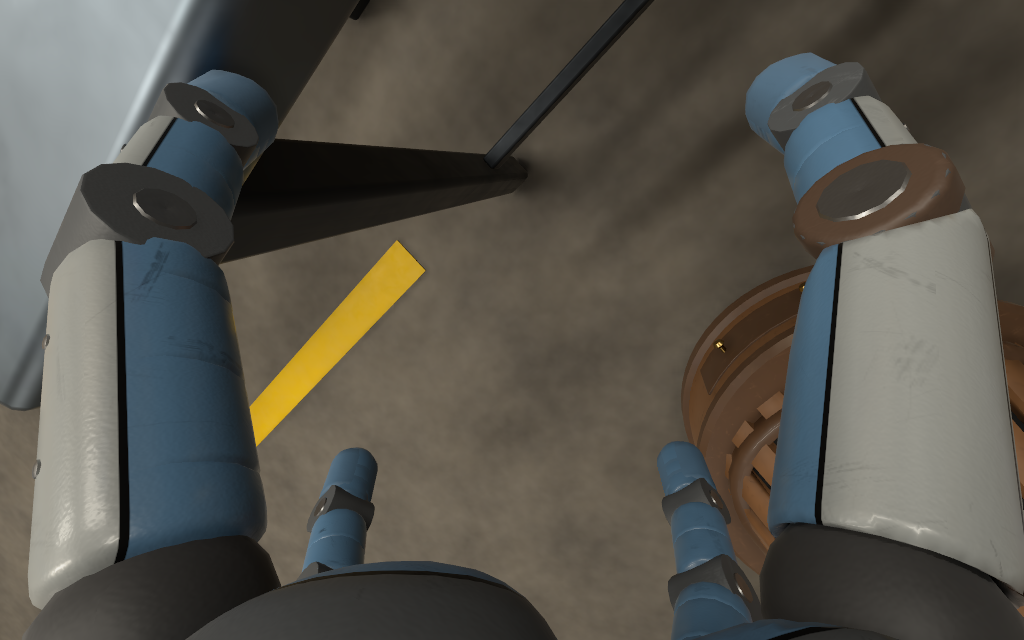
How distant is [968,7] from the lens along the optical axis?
70.5cm

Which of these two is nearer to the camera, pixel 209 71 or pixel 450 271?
pixel 209 71

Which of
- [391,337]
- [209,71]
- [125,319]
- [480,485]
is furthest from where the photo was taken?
[480,485]

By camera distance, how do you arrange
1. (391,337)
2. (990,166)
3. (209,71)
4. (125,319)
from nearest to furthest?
(125,319), (209,71), (990,166), (391,337)

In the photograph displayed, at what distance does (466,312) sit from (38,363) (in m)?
0.925

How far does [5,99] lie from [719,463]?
86.4cm

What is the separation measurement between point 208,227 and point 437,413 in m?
1.179

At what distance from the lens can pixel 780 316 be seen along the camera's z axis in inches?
29.61

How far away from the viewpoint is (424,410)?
4.010ft

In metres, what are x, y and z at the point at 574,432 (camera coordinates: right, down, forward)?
(0.160, 0.287, 1.130)

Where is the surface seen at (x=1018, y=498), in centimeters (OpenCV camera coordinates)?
(5.4, 1.9, 4.7)

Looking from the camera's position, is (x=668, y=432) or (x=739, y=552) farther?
(x=668, y=432)

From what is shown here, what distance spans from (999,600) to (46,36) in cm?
21.9

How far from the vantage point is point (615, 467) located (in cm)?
113.4

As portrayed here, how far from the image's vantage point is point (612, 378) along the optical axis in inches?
41.61

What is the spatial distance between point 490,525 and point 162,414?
137.9 cm

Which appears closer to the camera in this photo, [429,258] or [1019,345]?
[1019,345]

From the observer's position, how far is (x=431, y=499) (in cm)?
132.3

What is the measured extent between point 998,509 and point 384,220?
456 millimetres

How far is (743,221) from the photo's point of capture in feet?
2.891

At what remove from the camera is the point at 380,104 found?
3.215 ft

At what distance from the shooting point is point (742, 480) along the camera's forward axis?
0.723 meters

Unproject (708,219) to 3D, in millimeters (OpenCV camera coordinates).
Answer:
(397, -203, 895)
